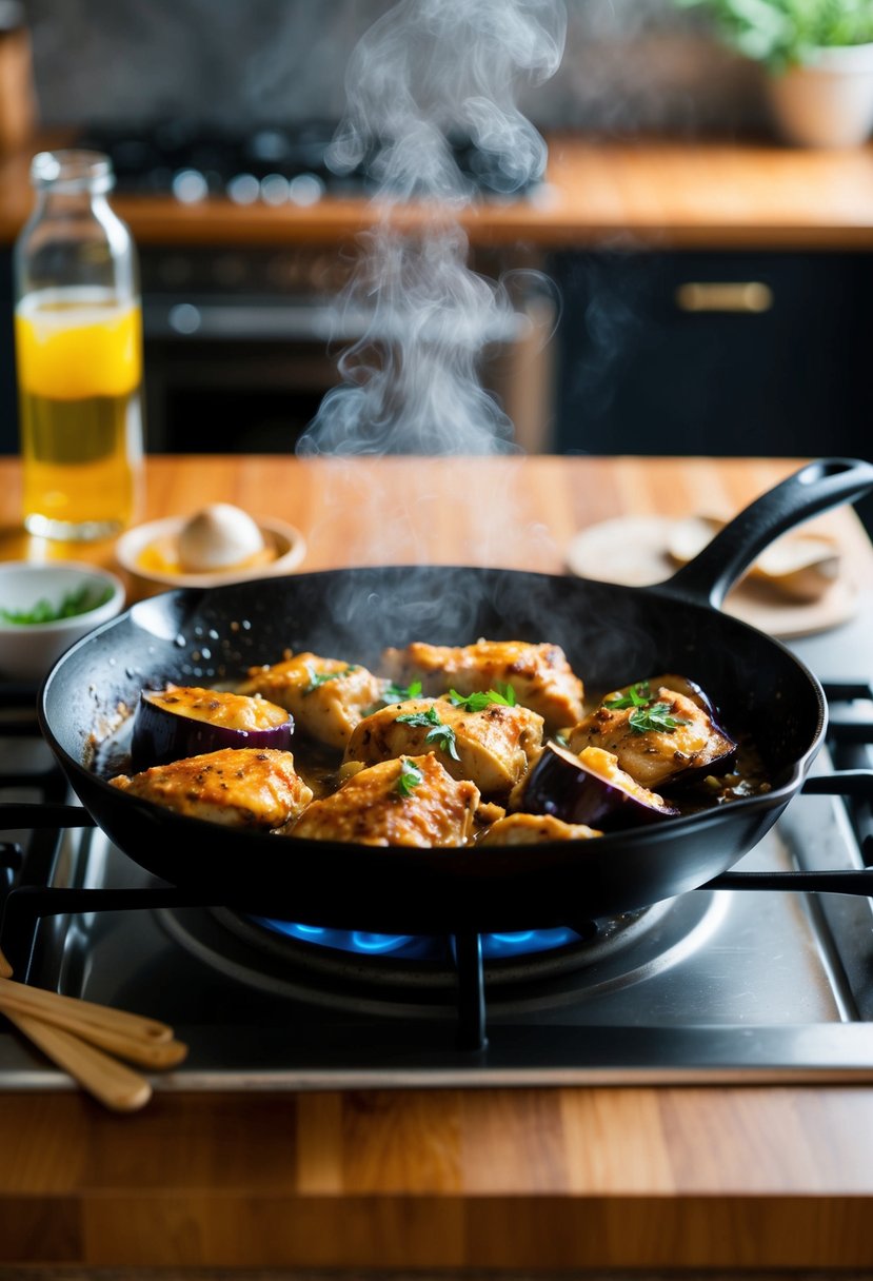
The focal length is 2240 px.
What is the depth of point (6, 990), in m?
0.811
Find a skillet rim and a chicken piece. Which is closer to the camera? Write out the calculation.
Skillet rim: at (459, 851), depth: about 76.8 cm
Chicken piece: at (496, 669), depth: about 97.4 cm
Comparison: 76.8 < 97.4
Answer: skillet rim
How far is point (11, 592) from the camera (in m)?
1.110
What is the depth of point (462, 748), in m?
0.912
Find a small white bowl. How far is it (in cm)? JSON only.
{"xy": [166, 538], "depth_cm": 117.5}
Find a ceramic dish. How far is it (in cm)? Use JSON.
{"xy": [659, 563], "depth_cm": 116.0}
